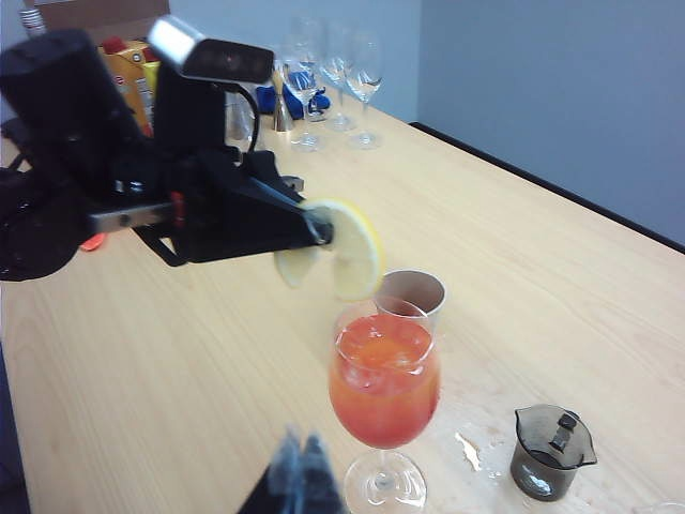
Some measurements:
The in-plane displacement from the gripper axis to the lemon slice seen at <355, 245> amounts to 0.9 centimetres right and 4.9 centimetres down.
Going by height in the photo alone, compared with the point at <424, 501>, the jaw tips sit higher.
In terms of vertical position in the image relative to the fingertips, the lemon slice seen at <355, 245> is further up.
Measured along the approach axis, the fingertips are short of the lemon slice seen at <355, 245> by 16.1 centimetres.
